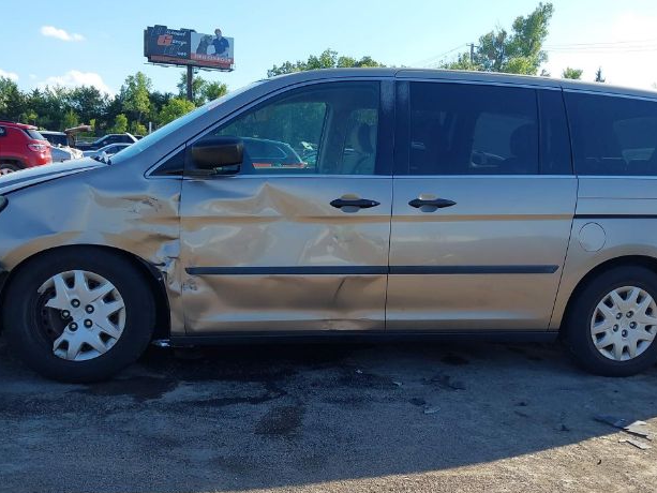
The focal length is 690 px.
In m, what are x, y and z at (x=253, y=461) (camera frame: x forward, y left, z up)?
(3.23, 0.35, -1.02)

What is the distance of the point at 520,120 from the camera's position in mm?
4595

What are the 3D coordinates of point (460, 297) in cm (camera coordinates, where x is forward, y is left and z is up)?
(440, -84, -33)

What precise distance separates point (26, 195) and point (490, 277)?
286 centimetres

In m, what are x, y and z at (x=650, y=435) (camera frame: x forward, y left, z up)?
(3.78, -1.77, -1.04)

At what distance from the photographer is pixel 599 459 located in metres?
3.43

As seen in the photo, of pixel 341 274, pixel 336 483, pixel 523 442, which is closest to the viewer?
pixel 336 483

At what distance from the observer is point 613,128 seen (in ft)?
15.4

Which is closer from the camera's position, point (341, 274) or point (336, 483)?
point (336, 483)

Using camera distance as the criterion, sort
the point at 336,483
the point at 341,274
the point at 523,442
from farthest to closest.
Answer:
the point at 341,274, the point at 523,442, the point at 336,483

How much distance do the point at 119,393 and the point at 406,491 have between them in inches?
73.9

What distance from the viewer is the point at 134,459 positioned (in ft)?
10.5

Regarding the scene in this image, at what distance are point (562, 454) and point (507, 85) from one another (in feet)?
8.04

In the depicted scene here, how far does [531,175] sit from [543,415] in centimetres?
152

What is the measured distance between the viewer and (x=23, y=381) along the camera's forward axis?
417 cm

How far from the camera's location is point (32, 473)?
3030 millimetres

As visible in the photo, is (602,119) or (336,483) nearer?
(336,483)

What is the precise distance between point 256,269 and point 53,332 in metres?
1.27

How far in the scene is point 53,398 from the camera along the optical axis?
3914 millimetres

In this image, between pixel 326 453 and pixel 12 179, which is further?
pixel 12 179

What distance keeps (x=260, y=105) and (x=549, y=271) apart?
2.12 meters

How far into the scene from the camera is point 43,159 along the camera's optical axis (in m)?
17.3

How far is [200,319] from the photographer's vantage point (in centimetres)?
418
